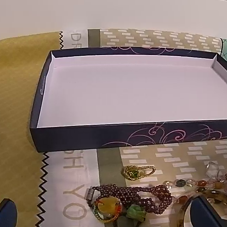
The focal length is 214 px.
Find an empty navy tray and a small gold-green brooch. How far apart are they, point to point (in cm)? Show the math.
Empty navy tray: pixel (154, 138), depth ≈ 20.6 cm
Small gold-green brooch: pixel (136, 172), depth ≈ 18.9 cm
Difference across the image ≈ 3.6 cm
Depth difference = 20.6 − 18.9 = 1.7 cm
Distance = √(difference across the image² + depth difference²) = √(3.6² + 1.7²) = 4.0 cm
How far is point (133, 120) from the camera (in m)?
0.24
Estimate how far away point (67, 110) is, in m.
0.25
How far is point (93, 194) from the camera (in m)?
0.17
